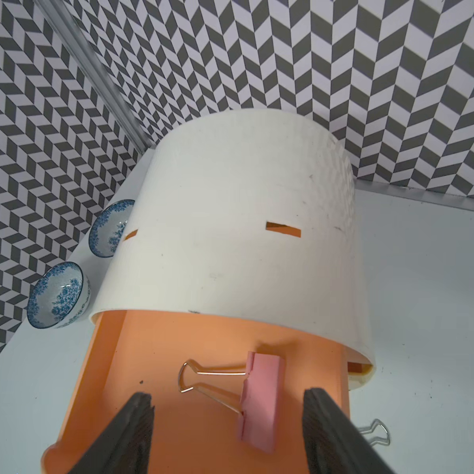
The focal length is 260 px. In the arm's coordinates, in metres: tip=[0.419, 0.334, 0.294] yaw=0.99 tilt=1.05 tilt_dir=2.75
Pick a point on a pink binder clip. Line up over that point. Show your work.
Pink binder clip: pixel (255, 409)
Spot straight below the gripper: (256, 410)
Offset right in the image ≈ -0.001 m
Offset up in the image ≈ 0.000 m
Image right, in the arm's axes = (cos(yaw), sin(yaw)) = (cos(0.99), sin(0.99)) = (0.549, 0.836)
Image up, in the arm's axes = (-sin(yaw), cos(yaw)) = (-0.836, 0.549)
Move = offset right × image right + offset up × image up = -0.001 × (0.549, 0.836) + 0.000 × (-0.836, 0.549) = (-0.001, -0.001) m
New position = tip + move = (0.419, 0.334) + (-0.001, -0.001) = (0.418, 0.333) m
Length of the move = √((-0.001)² + (-0.001)²) = 0.001 m
Lined up already (within 0.02 m)? 0.001 < 0.02, so yes
